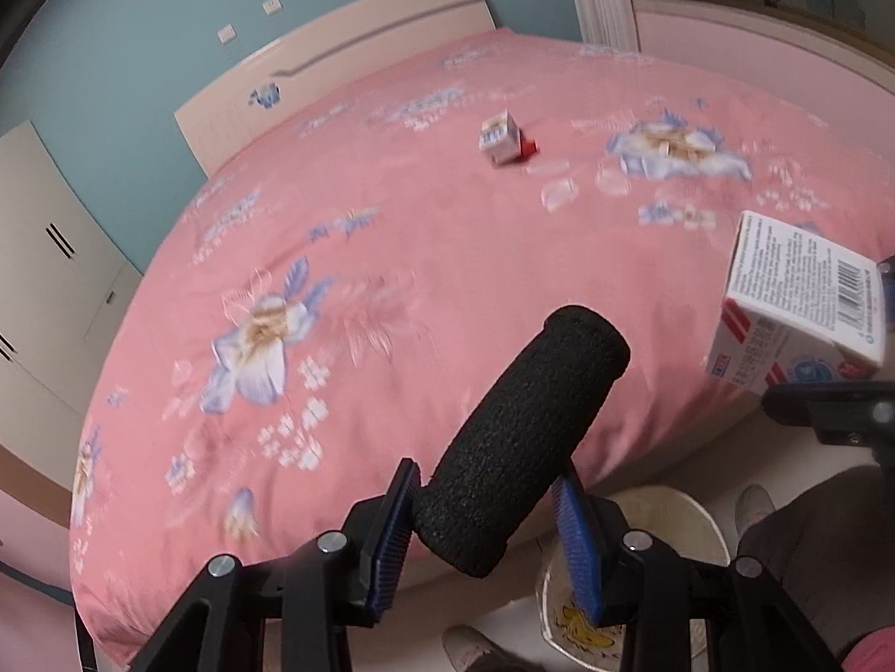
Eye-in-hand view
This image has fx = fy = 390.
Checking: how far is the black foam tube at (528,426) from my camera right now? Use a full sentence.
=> The black foam tube at (528,426) lies at roughly 104 millimetres from the camera.
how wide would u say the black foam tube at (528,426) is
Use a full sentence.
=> The true width of the black foam tube at (528,426) is 31 millimetres.
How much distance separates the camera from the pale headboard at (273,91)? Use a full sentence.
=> From where the picture was taken, the pale headboard at (273,91) is about 1355 millimetres away.
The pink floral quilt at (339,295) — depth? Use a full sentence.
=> The distance between the camera and the pink floral quilt at (339,295) comes out to 408 millimetres.
